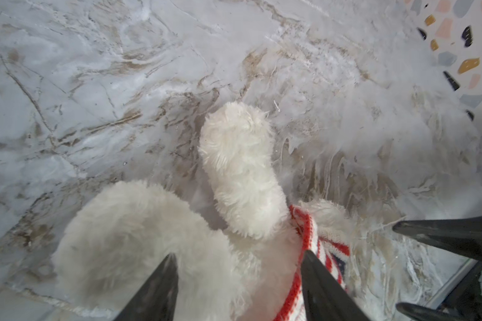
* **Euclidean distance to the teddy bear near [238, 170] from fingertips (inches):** 3.0
